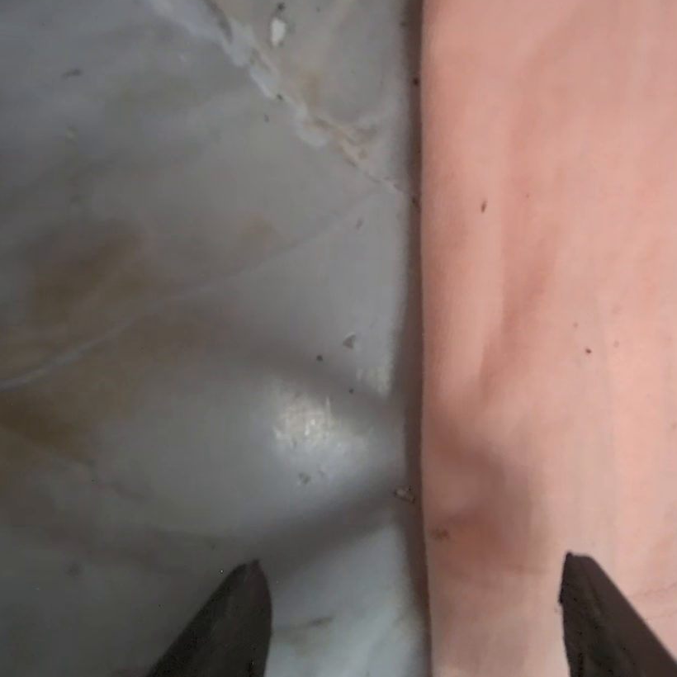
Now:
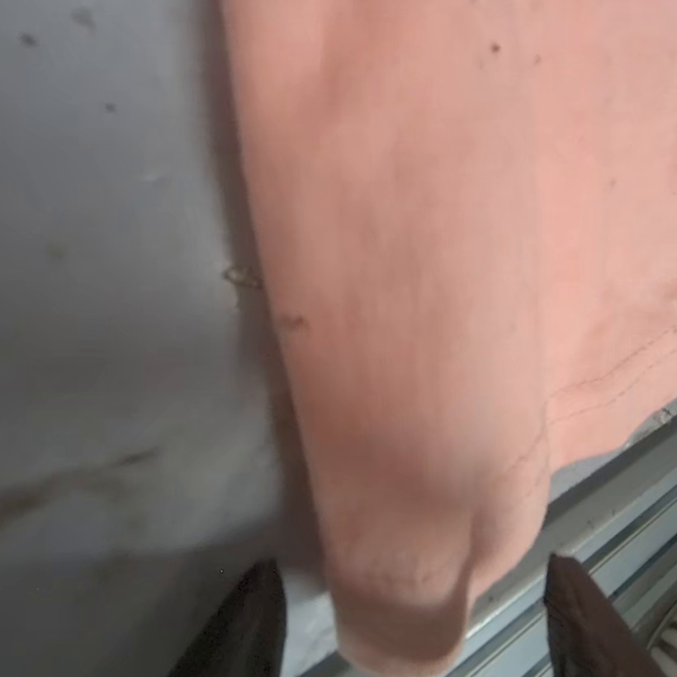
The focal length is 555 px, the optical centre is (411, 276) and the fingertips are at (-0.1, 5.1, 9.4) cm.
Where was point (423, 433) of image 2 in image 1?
[525, 631]
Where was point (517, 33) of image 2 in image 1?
[602, 331]
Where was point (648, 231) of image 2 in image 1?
out of view
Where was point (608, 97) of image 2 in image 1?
[669, 363]
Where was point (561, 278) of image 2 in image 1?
[631, 501]
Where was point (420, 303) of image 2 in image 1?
[530, 530]
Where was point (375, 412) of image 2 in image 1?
[491, 609]
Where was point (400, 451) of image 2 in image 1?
[506, 643]
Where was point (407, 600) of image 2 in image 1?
out of view
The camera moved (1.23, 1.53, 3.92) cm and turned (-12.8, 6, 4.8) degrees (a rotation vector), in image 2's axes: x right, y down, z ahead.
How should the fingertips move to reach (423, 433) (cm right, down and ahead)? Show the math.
Match in image 1: (525, 631)
Lens distortion: small
Without the rotation = (525, 631) rotated by (12.8, -6, -4.8) degrees = (478, 465)
Shift in x = 478 - 423 = 55 px
Pixels from centre = 478 - 411 = 67 px
Depth = (focal length * move right - pixels from centre * move ahead) / shift = (555 * 1.23 - 67 * 3.92) / 55 = (682.65 - 262.64) / 55 = 420.01 / 55 = 7.6 cm
Right of the camera ~ 0.2 cm
Down from the camera ~ 2.0 cm
From the fingertips = (right, down, depth) - fingertips = (0.2, 2.0, 7.6) - (-0.1, 5.1, 9.4) = (0.3, -3.1, -1.8) cm
Between the fingers? no
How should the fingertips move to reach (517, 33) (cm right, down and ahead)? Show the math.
Match in image 1: (602, 331)
Lens distortion: small, but non-square pixels can throw off triangulation
Depth ~ 8.2 cm
Right of the camera ~ 1.6 cm
Down from the camera ~ -3.4 cm
From the fingertips = (right, down, depth) - fingertips = (1.6, -3.4, 8.2) - (-0.1, 5.1, 9.4) = (1.7, -8.5, -1.2) cm
Between the fingers? no
